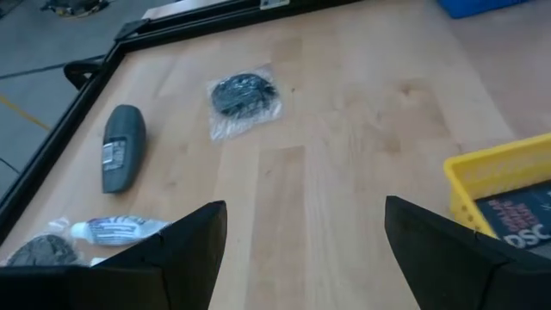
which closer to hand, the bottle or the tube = tube
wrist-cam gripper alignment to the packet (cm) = 5.4 to the left, 0.8 up
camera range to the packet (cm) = 35.5
